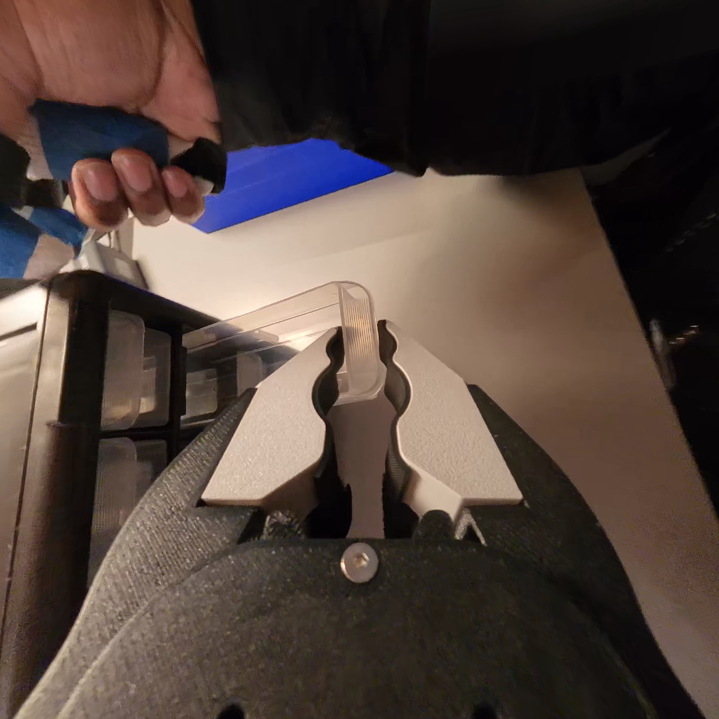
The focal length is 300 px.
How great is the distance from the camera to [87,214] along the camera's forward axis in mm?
153

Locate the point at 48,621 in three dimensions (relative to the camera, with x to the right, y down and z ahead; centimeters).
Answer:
(-10.3, 8.6, 10.0)

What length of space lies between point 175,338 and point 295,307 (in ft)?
0.239

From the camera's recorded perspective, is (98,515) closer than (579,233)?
Yes

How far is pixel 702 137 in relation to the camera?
8.94 inches

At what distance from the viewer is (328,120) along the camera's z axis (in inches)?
6.85

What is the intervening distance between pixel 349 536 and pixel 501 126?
342 millimetres

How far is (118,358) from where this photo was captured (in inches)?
5.34

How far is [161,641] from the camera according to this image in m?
0.042

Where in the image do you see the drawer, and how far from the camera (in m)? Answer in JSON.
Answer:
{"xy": [296, 319], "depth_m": 0.173}

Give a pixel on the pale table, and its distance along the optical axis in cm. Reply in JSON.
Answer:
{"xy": [486, 311], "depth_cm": 27.3}

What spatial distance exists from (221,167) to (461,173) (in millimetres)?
177

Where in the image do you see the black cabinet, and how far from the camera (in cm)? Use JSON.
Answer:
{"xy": [70, 350], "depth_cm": 11.8}

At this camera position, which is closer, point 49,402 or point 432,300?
point 49,402

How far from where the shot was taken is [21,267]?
125 millimetres

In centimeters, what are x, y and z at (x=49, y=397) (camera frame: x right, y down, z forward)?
(-11.7, 1.5, 11.4)

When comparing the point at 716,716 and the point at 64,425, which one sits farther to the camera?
the point at 716,716

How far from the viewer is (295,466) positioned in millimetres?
71

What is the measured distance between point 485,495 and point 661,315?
296 mm

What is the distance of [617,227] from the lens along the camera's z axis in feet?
0.935
